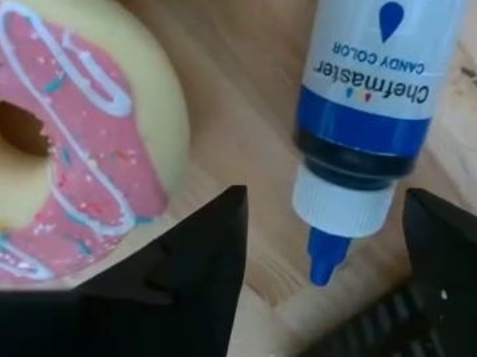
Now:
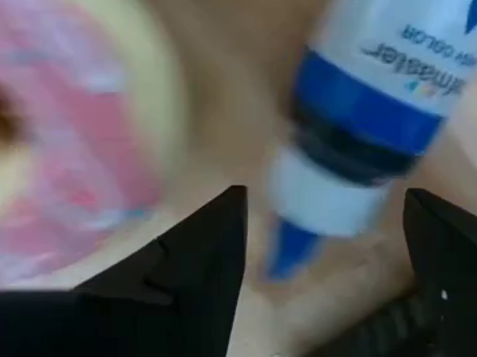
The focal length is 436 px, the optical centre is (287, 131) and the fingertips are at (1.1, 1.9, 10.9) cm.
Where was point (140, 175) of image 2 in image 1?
[148, 185]
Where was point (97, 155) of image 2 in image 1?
[109, 168]
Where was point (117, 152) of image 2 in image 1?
[127, 165]
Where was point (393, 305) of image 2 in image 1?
[380, 304]
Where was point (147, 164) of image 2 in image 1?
[153, 175]
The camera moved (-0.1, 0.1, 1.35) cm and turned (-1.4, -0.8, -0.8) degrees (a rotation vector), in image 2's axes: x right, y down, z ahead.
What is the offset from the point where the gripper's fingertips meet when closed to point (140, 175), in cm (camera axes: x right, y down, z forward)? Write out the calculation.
Same point in image 1: (148, 185)
Lens distortion: small
Without the rotation = (148, 185) rotated by (1.4, 0.8, 0.8) degrees = (154, 172)
Shift in x = 154 − 140 = 14 px
Pixels from centre = 154 − 287 = -133 px
Depth = (focal length × move right − pixels from centre × move ahead) / shift = (436 × (-0.1) − (-133) × 1.35) / 14 = (-43.6 − (-179.55)) / 14 = 135.95 / 14 = 9.7 cm
Right of the camera = (x − centre x) × depth / focal length = (140 − 287) × 9.7 / 436 = -3.3 cm
Down from the camera = (y − centre y) × depth / focal length = (175 − 131) × 9.7 / 436 = 1.0 cm
From the fingertips = (right, down, depth) − fingertips = (-3.3, 1.0, 9.7) − (1.1, 1.9, 10.9) = (-4.4, -0.9, -1.2) cm
Is that point where the fingertips would close? maybe
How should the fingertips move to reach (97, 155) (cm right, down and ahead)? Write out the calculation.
Same point in image 1: (109, 168)
Lens distortion: small
Without the rotation = (109, 168) rotated by (1.4, 0.8, 0.8) degrees = (116, 155)
Shift in x = 116 − 97 = 19 px
Pixels from centre = 116 − 287 = -171 px
Depth = (focal length × move right − pixels from centre × move ahead) / shift = (436 × (-0.1) − (-171) × 1.35) / 19 = (-43.6 − (-230.85)) / 19 = 187.25 / 19 = 9.9 cm
Right of the camera = (x − centre x) × depth / focal length = (97 − 287) × 9.9 / 436 = -4.3 cm
Down from the camera = (y − centre y) × depth / focal length = (155 − 131) × 9.9 / 436 = 0.5 cm
From the fingertips = (right, down, depth) − fingertips = (-4.3, 0.5, 9.9) − (1.1, 1.9, 10.9) = (-5.4, -1.4, -1.0) cm
Is that point where the fingertips would close? no
